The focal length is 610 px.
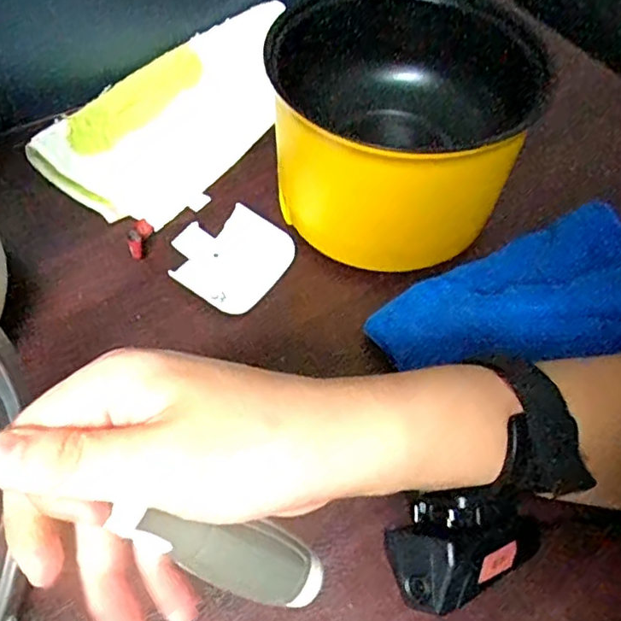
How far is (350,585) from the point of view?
1.061 ft

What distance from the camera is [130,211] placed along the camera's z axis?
46.4 centimetres

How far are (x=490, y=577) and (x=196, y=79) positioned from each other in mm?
468

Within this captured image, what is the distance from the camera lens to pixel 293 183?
42.4 cm

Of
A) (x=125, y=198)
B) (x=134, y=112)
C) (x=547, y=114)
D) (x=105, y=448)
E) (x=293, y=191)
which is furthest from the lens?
(x=134, y=112)

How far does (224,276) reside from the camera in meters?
0.427

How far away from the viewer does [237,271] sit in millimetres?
430

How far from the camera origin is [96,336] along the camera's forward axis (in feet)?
1.342

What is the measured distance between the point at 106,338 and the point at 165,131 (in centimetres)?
20.0

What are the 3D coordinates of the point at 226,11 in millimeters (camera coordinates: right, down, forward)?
(-70, -248, 508)

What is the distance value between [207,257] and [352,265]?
10.4 centimetres

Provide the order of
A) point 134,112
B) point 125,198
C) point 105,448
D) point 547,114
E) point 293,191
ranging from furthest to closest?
point 134,112 → point 125,198 → point 293,191 → point 547,114 → point 105,448

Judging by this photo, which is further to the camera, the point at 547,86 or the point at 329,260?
the point at 329,260

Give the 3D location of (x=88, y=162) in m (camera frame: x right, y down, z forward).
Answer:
(-0.176, -0.117, 0.483)

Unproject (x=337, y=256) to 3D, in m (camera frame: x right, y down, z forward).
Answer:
(0.019, -0.038, 0.438)

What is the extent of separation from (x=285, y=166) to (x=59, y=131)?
196mm

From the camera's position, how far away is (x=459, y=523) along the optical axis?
244 mm

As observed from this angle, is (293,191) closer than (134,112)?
Yes

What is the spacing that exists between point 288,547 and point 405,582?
55mm

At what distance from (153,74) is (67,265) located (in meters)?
0.201

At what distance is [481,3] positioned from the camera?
468 mm

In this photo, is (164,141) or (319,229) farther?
(164,141)

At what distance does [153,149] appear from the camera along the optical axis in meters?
0.505
